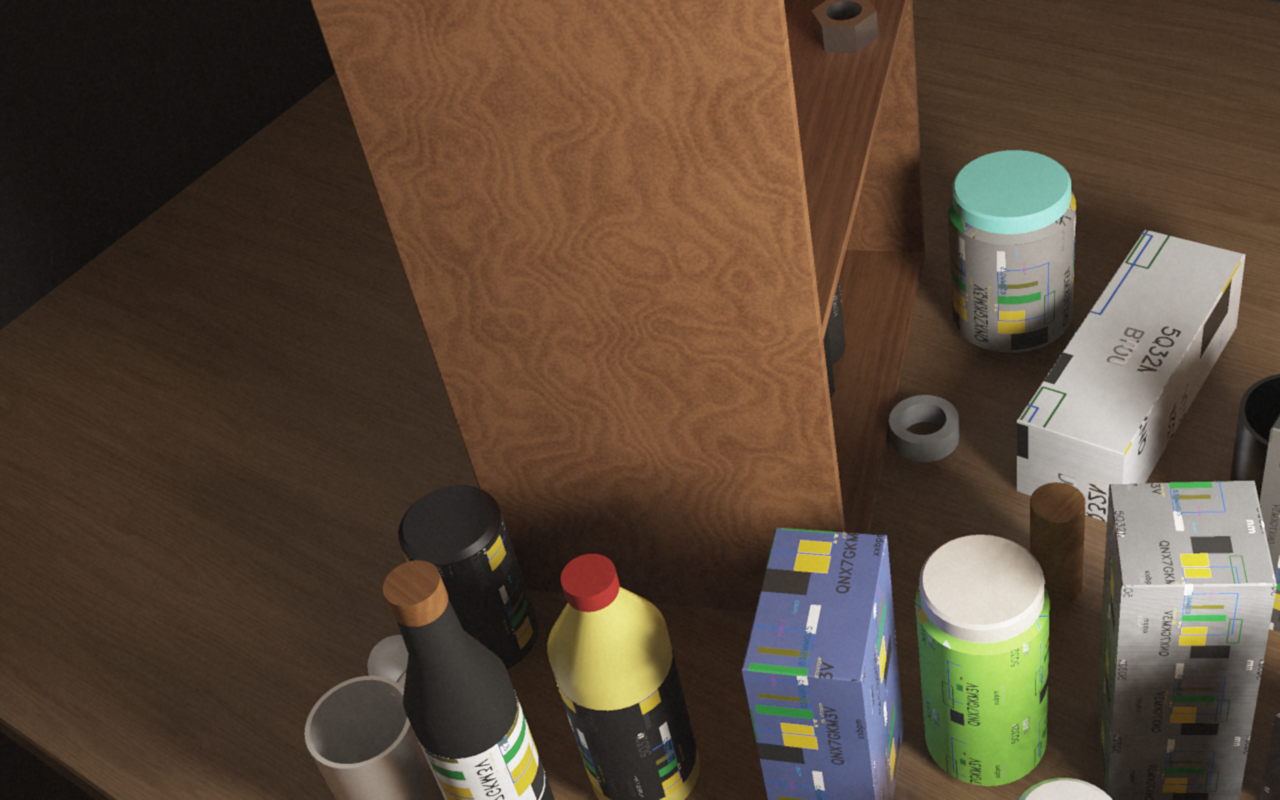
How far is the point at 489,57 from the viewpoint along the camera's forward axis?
785mm

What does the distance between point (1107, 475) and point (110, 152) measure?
3.096 feet

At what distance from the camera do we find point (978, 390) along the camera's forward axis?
116.7 centimetres

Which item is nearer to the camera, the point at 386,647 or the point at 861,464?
the point at 386,647

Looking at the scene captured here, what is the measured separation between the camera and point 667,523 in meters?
1.01

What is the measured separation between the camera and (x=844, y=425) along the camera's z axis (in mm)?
1152

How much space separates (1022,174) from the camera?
1.13 meters

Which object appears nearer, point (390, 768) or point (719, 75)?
point (719, 75)

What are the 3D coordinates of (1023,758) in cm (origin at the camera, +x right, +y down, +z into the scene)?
(22.2, 20.7, 91.4)

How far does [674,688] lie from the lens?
0.91m

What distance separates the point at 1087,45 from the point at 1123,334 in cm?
48.0

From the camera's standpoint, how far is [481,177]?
842 millimetres

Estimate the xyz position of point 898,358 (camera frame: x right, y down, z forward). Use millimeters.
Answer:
(195, -31, 1193)

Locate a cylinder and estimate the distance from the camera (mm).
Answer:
(1058,538), 973 mm

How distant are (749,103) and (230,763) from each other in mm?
568

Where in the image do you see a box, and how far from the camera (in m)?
[1181, 638], 0.798 m

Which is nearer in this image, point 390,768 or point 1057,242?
point 390,768

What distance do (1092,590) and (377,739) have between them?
0.47 metres

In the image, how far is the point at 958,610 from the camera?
83.9cm
